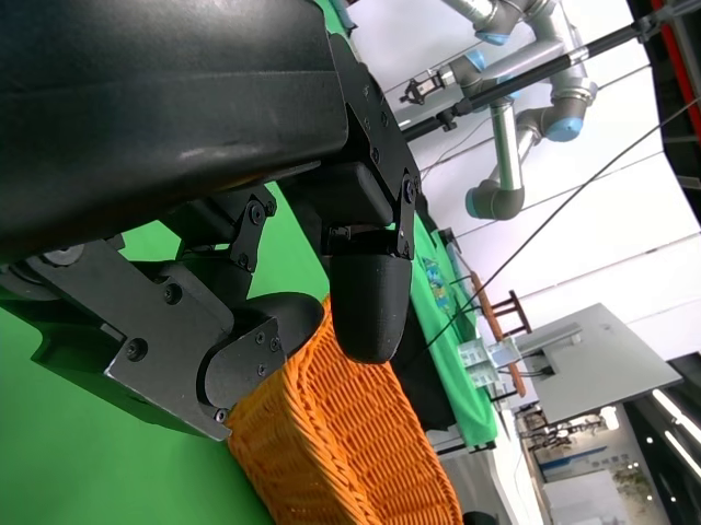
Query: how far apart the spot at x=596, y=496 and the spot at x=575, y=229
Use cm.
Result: 453
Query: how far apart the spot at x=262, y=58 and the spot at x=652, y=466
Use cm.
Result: 609
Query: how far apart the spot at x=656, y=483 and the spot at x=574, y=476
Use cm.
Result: 84
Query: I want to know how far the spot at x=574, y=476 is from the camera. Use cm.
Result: 484
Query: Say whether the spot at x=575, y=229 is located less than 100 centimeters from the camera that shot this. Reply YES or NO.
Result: NO
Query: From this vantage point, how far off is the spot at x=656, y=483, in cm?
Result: 468
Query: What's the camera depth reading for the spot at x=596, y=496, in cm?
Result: 484
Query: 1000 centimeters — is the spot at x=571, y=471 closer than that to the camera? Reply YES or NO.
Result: YES
